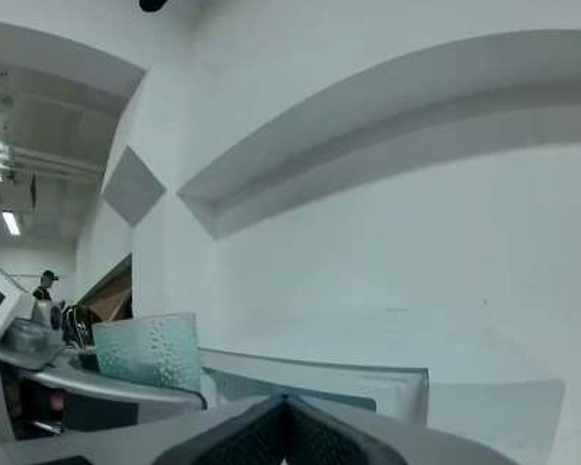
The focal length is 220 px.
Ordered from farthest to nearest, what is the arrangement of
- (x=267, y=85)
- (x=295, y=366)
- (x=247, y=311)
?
(x=247, y=311), (x=267, y=85), (x=295, y=366)

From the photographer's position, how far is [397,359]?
0.362 metres

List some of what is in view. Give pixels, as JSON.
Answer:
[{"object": "cup", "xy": [148, 348]}]

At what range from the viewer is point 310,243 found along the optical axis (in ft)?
1.792

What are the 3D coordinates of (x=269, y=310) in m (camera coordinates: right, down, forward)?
(-0.060, 0.213, 0.579)

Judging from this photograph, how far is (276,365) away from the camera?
20.6cm

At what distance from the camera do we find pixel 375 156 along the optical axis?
49.3cm

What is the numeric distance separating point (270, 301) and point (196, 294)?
0.263m

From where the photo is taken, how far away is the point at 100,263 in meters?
1.563

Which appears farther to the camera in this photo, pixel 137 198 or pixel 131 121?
pixel 137 198

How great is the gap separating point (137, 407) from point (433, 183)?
52.8cm

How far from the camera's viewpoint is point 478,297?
12.26 inches

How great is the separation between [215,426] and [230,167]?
65.4cm

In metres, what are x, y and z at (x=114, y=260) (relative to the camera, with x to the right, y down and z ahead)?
(-1.216, 0.136, 1.278)

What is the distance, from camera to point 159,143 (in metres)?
0.703

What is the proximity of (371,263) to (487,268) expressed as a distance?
8.92 inches

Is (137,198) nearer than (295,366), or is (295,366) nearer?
(295,366)

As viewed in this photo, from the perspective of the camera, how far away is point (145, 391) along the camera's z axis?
0.080 m
